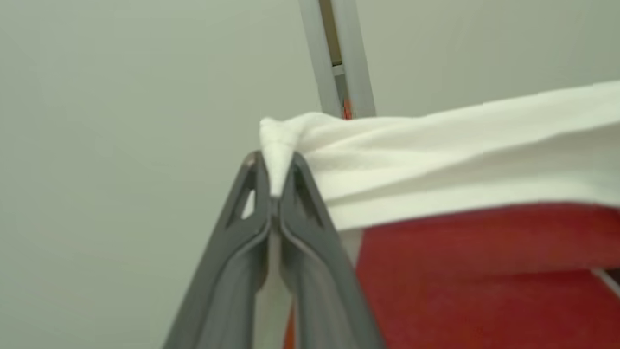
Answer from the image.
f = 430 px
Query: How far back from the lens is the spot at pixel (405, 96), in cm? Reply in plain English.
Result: The estimated depth of the spot at pixel (405, 96) from the camera is 69.6 cm.
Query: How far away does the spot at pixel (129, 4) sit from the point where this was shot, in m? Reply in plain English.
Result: In camera coordinates, the spot at pixel (129, 4) has a depth of 0.587 m.
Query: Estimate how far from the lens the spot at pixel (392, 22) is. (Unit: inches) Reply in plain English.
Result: The spot at pixel (392, 22) appears at a camera distance of 26.3 in.
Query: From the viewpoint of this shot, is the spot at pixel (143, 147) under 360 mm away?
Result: no
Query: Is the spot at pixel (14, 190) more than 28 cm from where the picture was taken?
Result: yes
